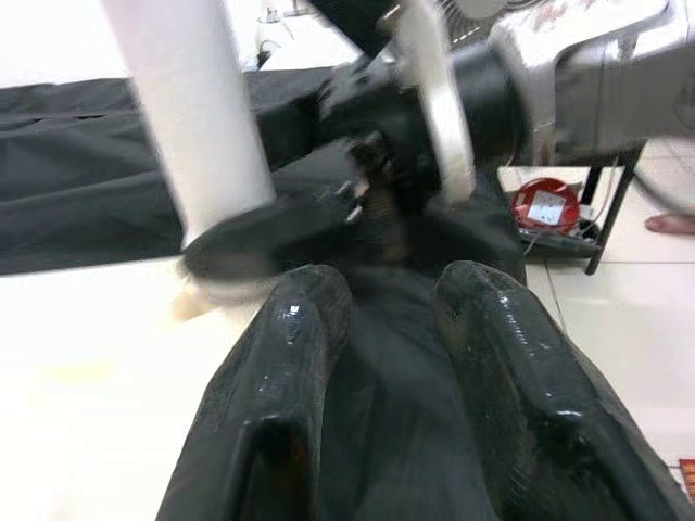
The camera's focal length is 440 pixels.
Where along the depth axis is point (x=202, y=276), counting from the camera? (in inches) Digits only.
5.8
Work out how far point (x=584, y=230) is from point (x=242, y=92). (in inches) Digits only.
42.1
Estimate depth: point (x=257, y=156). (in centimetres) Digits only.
15.3
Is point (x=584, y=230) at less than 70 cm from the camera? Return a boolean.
False
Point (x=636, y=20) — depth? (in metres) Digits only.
0.140
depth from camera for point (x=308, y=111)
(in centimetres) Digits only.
17.4
